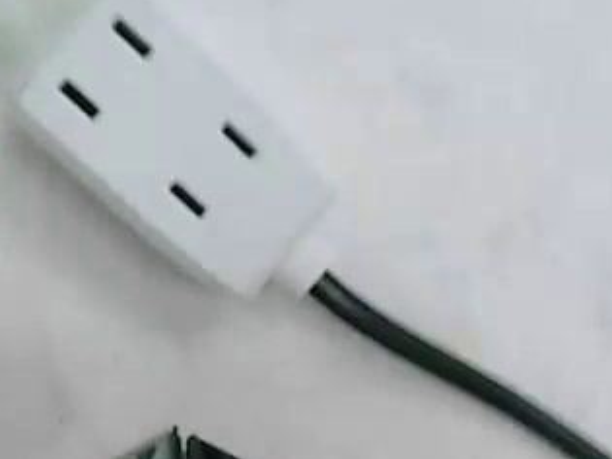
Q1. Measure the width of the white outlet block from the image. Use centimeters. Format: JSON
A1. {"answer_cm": 3}

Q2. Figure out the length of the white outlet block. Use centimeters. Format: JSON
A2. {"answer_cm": 6}

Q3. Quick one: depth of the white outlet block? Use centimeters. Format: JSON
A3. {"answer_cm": 14}

